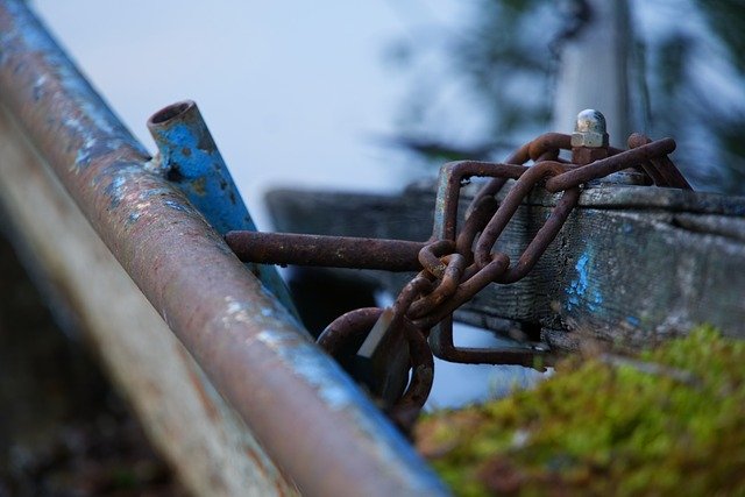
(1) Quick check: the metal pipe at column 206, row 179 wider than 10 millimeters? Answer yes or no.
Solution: Yes.
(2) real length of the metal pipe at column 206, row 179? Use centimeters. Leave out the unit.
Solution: 16.0
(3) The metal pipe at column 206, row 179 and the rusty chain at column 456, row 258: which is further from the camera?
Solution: metal pipe
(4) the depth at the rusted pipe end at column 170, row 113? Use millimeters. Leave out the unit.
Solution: 1049
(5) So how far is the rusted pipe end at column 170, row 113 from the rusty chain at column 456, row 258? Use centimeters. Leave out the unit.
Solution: 25.6
